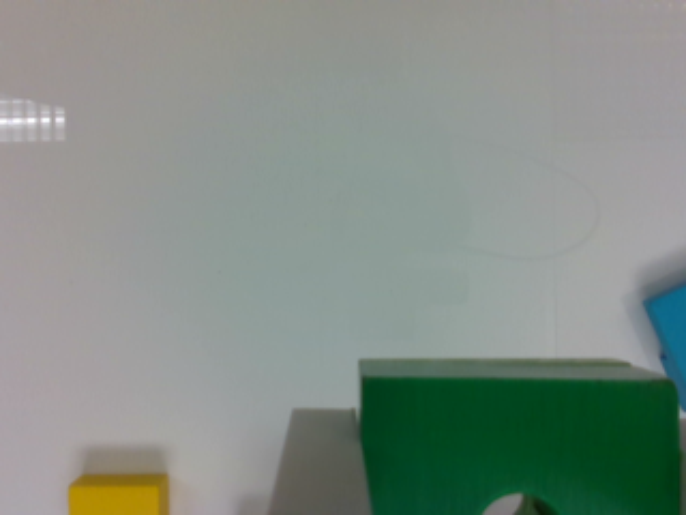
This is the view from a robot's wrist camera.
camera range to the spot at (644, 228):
37.1 centimeters
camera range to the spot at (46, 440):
37.5 centimeters
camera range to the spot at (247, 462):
37.6 centimeters
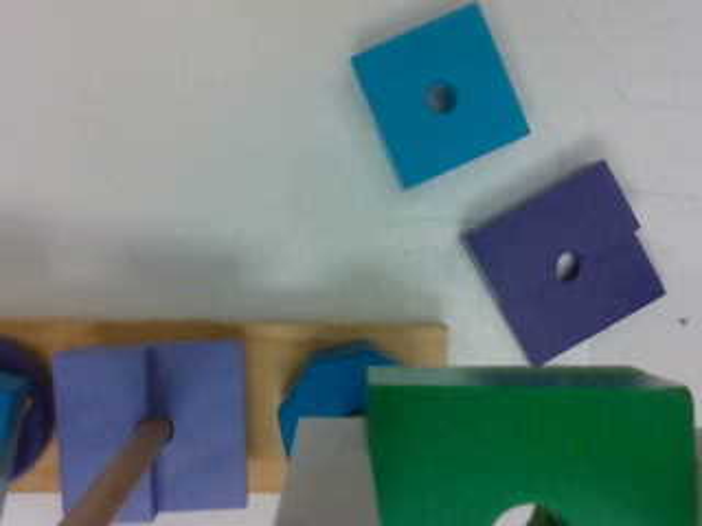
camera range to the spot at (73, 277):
35.0 centimeters
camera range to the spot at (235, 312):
35.5 centimeters
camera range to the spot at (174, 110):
34.6 centimeters
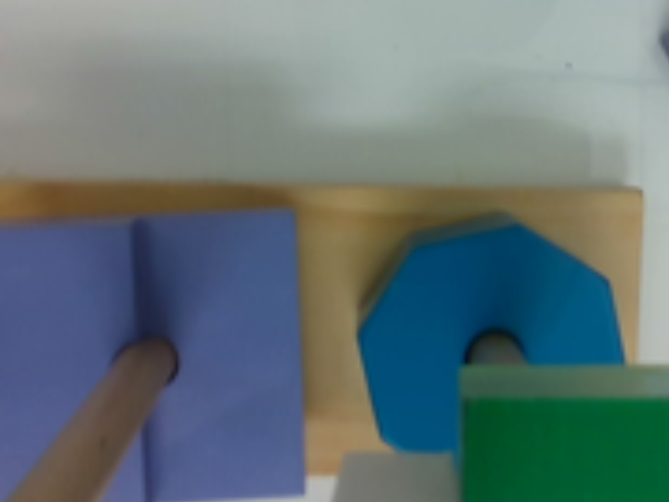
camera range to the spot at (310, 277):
33.4 centimeters
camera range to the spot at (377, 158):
34.8 centimeters
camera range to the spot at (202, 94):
34.6 centimeters
